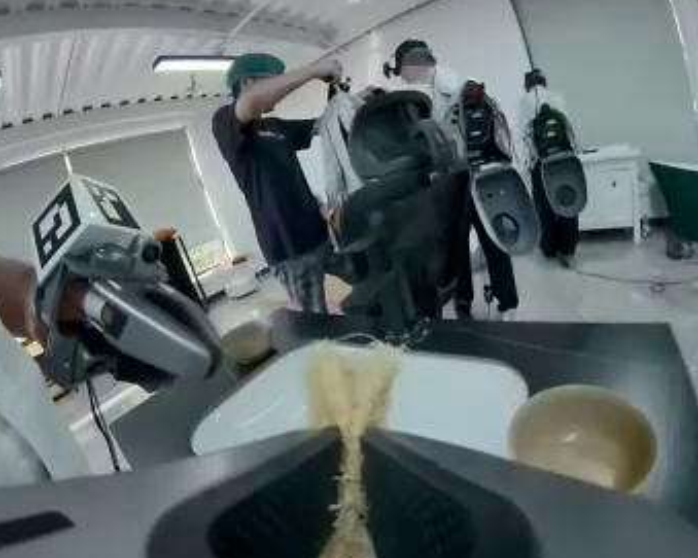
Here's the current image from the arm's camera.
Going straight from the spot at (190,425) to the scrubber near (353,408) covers 18 inches.
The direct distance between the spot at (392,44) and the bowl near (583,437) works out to 156 inches.
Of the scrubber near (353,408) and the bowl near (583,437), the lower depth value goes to the scrubber.
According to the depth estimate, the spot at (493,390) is 13 inches from the camera.
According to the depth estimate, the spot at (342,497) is 4 inches from the camera.
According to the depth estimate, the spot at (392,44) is 118 inches from the camera.
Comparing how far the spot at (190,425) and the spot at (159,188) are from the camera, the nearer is the spot at (190,425).
